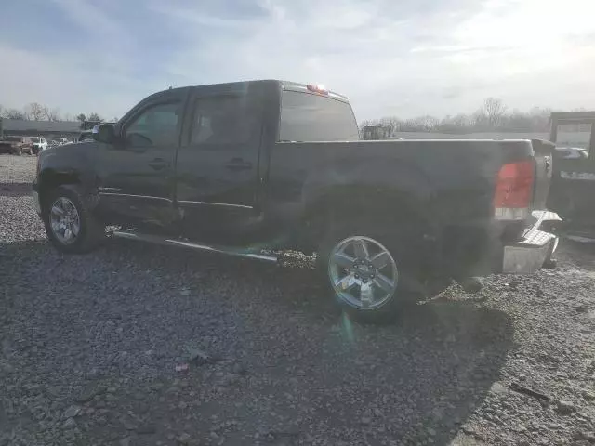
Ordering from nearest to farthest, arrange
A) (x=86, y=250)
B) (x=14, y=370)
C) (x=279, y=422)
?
(x=279, y=422), (x=14, y=370), (x=86, y=250)

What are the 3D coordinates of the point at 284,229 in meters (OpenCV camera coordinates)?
(-0.12, 0.06, 4.80)

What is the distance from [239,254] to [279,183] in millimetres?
819

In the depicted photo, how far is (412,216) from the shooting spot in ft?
13.5

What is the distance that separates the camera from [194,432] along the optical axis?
108 inches

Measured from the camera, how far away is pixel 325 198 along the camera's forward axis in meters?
4.45

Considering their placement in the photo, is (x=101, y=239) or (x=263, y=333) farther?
(x=101, y=239)

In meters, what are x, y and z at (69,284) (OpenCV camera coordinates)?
(-2.41, 0.65, 5.22)

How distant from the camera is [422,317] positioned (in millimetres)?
4504

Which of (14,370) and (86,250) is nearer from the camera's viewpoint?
(14,370)

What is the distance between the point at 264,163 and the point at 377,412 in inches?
103

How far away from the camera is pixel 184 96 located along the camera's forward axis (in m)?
5.53

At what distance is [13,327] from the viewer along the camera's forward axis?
13.4 ft

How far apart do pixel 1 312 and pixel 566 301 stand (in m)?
5.44

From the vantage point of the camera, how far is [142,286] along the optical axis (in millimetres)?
5223

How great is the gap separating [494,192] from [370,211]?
1036 millimetres

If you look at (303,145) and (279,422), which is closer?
(279,422)

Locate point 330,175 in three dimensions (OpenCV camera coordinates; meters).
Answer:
(0.29, -0.42, 4.37)

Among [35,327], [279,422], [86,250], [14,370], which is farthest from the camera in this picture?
[86,250]

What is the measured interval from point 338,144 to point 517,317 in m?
2.29

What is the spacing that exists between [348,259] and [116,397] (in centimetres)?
218

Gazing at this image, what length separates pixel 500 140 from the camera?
365cm

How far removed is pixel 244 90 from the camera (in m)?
5.12
